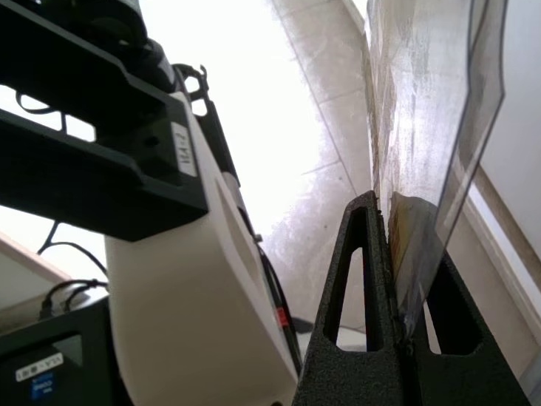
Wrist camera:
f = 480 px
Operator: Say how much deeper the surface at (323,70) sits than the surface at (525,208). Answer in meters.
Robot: 0.89 m
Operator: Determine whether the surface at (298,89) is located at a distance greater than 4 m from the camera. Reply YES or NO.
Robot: NO
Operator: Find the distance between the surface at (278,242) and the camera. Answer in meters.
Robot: 1.59 m
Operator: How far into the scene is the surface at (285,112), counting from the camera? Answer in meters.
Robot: 1.91 m
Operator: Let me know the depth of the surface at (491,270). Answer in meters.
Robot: 1.32 m
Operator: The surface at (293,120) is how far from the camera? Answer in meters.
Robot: 1.87 m
